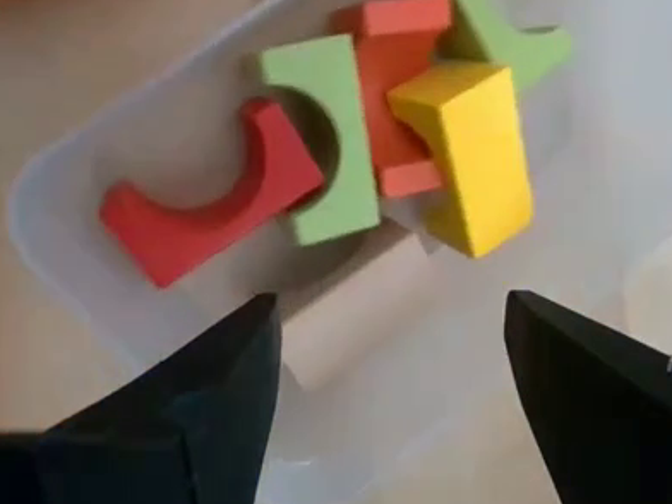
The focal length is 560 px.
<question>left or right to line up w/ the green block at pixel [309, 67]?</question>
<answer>left</answer>
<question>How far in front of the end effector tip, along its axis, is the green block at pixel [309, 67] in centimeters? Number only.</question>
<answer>7.6</answer>
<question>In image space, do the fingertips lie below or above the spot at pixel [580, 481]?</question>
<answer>above</answer>
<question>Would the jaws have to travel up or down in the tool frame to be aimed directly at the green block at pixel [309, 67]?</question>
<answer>up</answer>
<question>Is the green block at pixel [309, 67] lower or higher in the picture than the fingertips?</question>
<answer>higher</answer>
